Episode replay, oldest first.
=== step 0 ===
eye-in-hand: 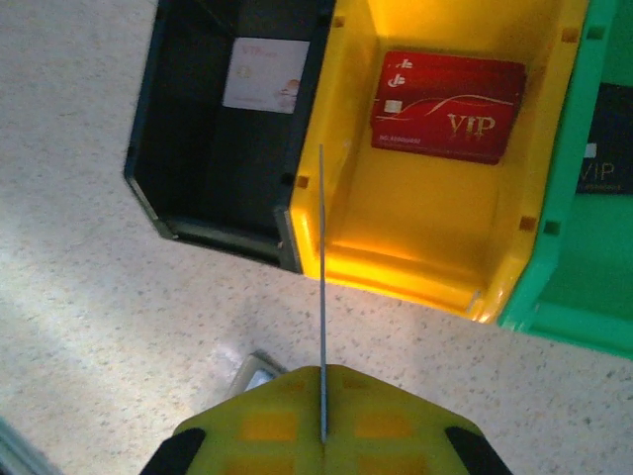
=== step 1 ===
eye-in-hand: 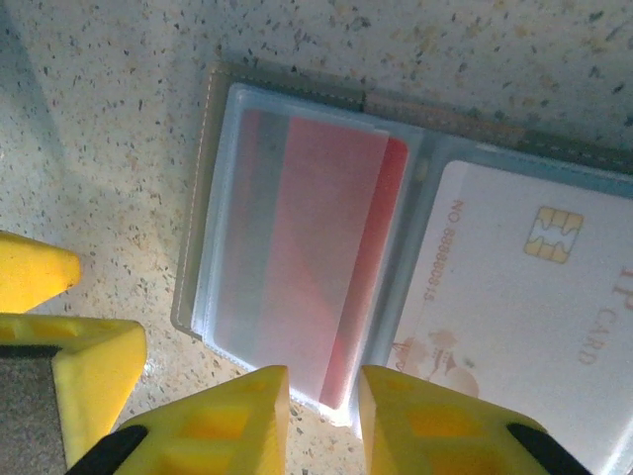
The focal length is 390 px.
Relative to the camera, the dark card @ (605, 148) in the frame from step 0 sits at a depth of 23 cm.
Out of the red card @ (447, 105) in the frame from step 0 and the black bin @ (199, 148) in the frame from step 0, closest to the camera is the red card.
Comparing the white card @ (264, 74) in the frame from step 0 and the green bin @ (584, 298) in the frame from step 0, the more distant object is the white card.
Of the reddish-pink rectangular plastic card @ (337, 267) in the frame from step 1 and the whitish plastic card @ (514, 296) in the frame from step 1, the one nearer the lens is the whitish plastic card.
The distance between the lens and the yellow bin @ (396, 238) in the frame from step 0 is 27 cm.
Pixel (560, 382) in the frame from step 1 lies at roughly 9 cm from the camera.
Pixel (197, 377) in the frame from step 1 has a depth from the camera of 17 cm.
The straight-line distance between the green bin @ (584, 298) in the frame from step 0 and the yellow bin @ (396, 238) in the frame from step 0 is 11 cm.
